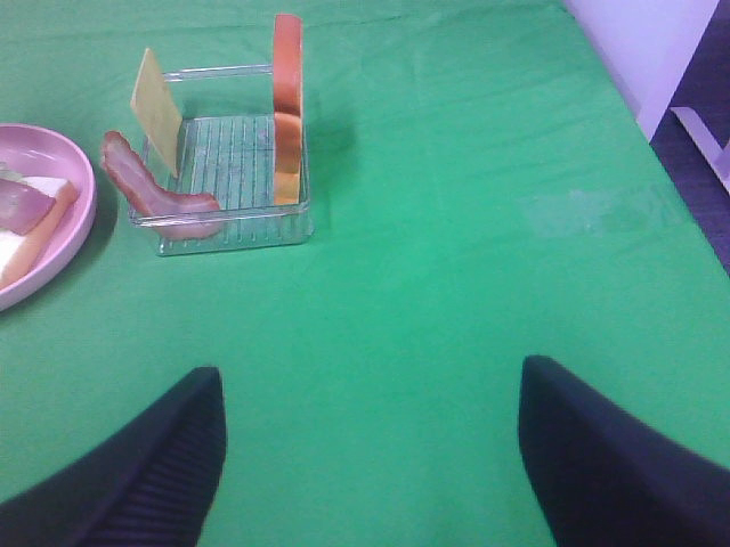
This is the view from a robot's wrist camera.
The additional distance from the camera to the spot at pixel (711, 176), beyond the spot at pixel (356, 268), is 0.841 m.
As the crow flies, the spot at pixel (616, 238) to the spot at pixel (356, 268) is 0.209 m.
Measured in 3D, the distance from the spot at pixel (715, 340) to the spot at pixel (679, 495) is 0.389 m.
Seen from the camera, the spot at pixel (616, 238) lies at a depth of 0.457 m.
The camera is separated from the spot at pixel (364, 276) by 0.437 m.
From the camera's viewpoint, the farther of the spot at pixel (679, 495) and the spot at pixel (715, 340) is the spot at pixel (715, 340).
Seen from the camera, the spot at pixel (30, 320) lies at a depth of 0.416 m.
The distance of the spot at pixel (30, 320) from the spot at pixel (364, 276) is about 0.244 m.
